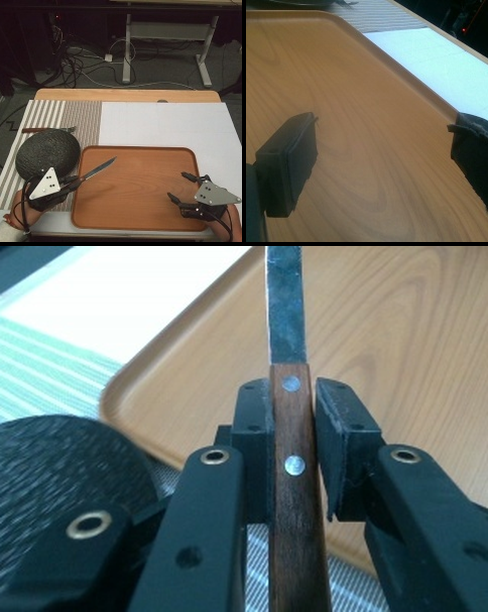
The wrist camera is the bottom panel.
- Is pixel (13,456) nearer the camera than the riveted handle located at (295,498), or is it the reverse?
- the riveted handle located at (295,498)
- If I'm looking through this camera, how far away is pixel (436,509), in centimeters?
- 5.8 cm
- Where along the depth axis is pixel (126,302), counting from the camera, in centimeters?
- 31.5 cm
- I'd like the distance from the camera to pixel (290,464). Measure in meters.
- 0.096 m
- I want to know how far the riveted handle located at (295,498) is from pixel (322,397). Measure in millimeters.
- 32 mm
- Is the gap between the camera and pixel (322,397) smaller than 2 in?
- no
